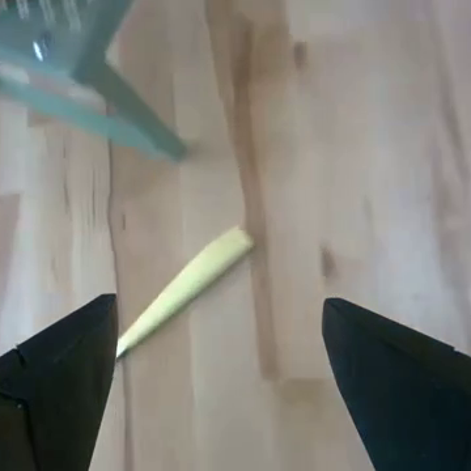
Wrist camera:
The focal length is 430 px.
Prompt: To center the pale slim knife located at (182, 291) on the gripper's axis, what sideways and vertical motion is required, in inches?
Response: 0.4 left / 2.8 down

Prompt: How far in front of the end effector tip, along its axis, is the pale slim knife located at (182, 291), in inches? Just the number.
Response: 6.0

